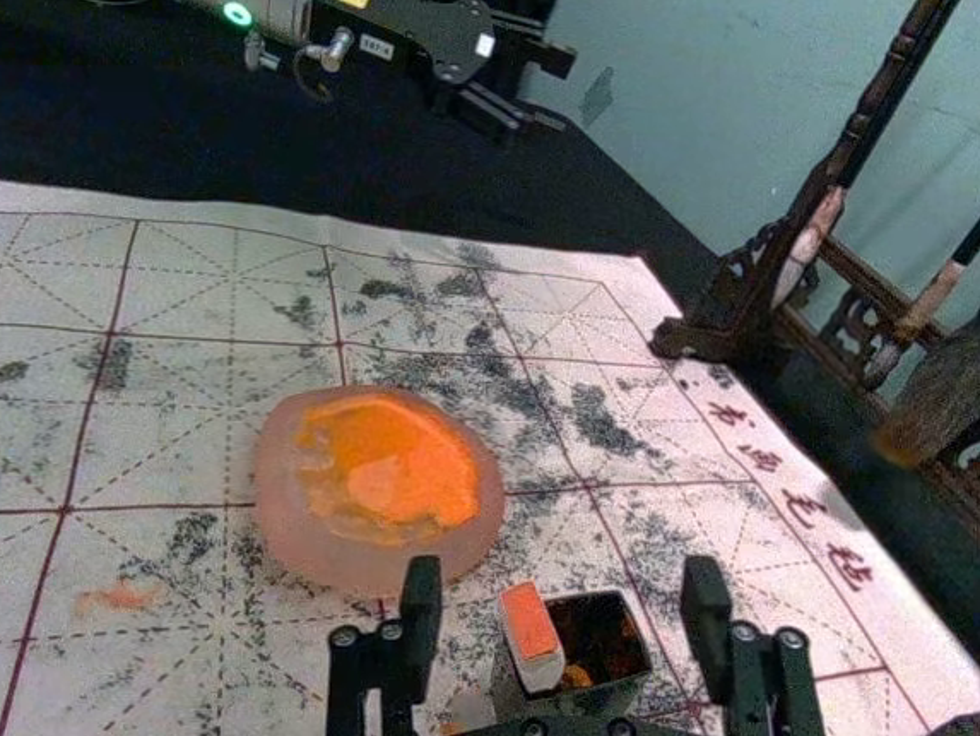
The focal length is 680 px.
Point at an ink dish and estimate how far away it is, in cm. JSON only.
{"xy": [295, 531], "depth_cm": 22.5}
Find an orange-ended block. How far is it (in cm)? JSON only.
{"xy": [536, 639], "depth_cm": 15.2}
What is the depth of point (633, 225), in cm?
60.6
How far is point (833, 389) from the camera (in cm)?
45.5
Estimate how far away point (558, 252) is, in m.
0.507
